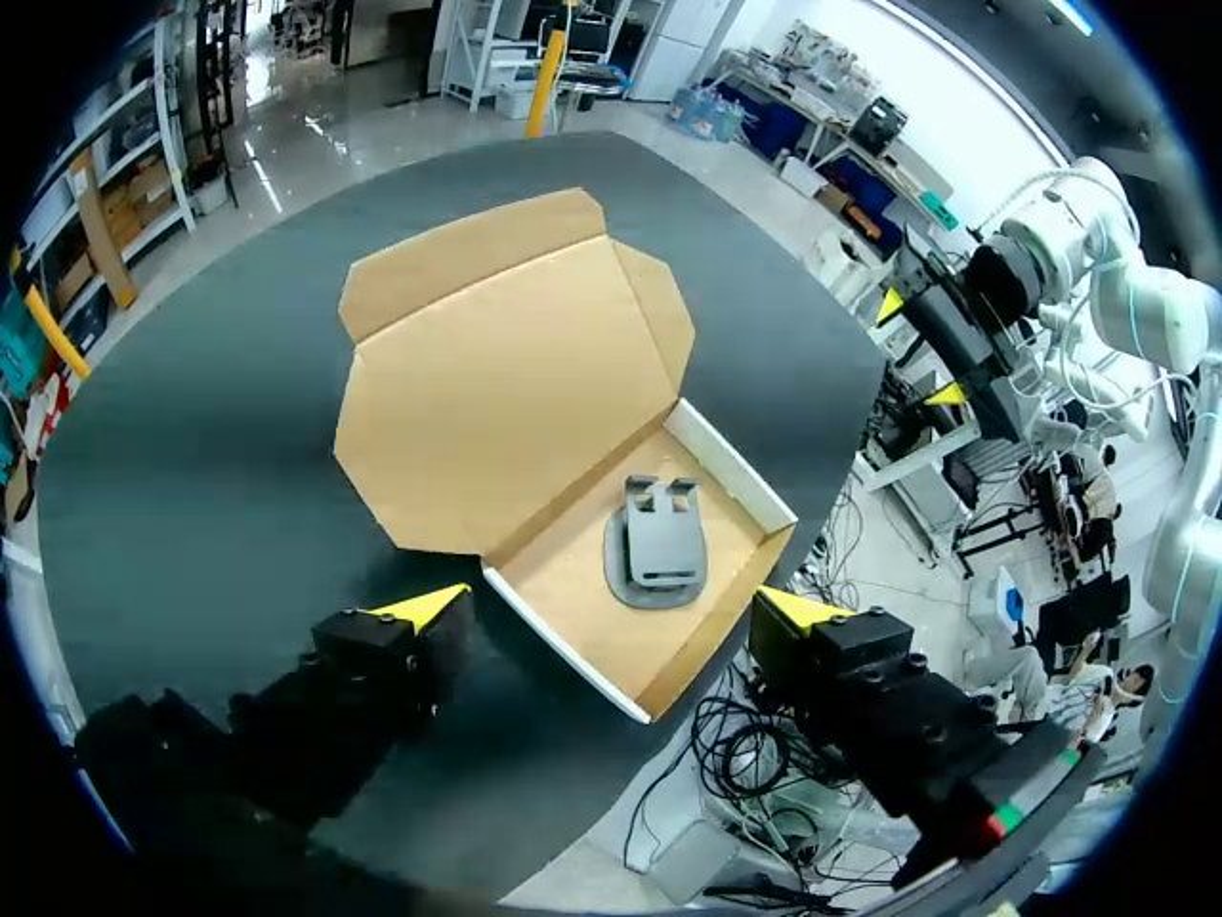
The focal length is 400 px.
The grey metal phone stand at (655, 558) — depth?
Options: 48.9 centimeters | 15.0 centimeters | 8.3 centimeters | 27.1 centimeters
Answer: 27.1 centimeters
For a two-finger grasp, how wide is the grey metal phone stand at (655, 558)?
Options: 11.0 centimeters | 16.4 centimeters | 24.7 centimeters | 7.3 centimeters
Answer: 7.3 centimeters
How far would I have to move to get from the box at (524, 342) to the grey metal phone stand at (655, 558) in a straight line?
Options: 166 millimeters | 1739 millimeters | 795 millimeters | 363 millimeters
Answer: 166 millimeters
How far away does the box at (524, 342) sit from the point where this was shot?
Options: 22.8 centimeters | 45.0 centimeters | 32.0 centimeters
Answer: 22.8 centimeters
